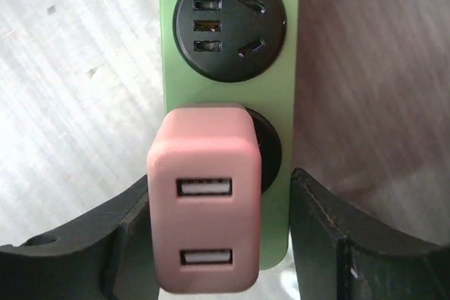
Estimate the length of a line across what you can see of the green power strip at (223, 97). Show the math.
Actual size ≈ 4.4 cm
Opposite edges: (165, 97), (293, 97)
Apparent size = 293 − 165 = 128 px
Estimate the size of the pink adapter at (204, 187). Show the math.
Actual size ≈ 5.1 cm
Opposite edges: (204, 106), (204, 292)
Apparent size = 292 − 106 = 186 px
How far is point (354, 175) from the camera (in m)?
0.174
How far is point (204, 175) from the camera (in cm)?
8.7
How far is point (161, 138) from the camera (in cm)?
8.9
